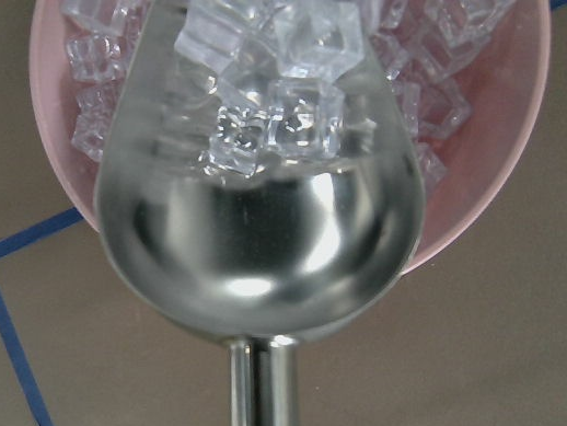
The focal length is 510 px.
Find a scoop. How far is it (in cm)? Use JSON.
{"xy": [264, 267], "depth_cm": 12.6}
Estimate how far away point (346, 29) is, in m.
0.142
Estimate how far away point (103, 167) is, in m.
0.145
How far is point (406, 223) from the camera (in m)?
0.139
